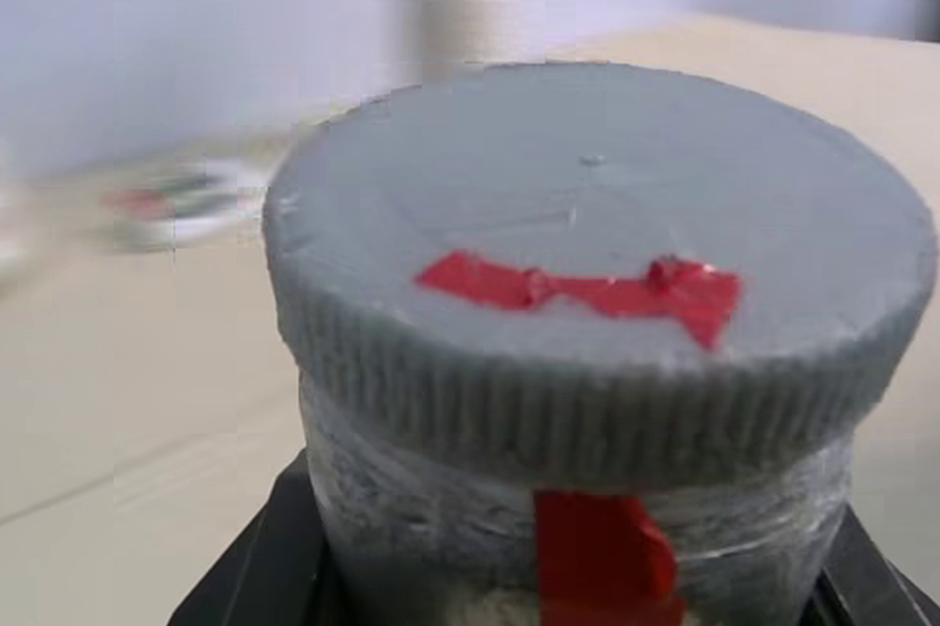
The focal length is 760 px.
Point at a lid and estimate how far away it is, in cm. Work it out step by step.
Location: (600, 268)
Edge pixels: (272, 277), (933, 277)
Span in the image = 933 − 272 = 661 px
Actual span ≈ 4.8 cm
Distance from the camera = focal length × actual span ÷ span in the image = 760 × 4.8 ÷ 661 = 5.5 cm
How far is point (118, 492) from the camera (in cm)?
26.4
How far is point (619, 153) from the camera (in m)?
0.06
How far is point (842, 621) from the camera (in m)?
0.06
